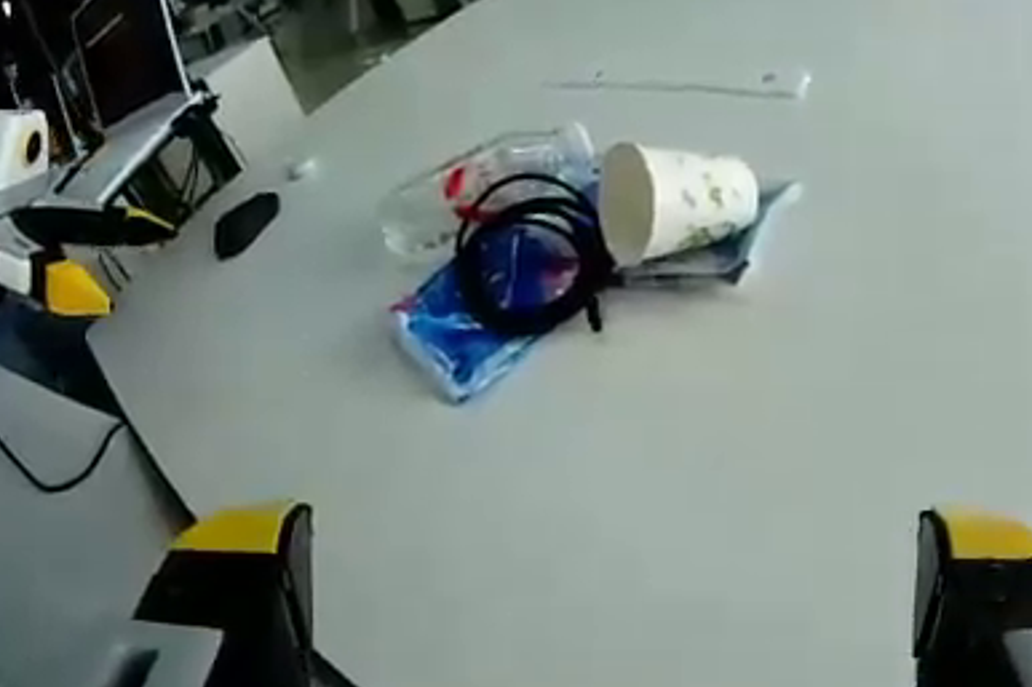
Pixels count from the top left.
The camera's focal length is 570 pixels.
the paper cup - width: 5.5 centimetres
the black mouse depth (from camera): 54.1 centimetres
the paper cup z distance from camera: 30.2 centimetres
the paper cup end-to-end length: 9.6 centimetres
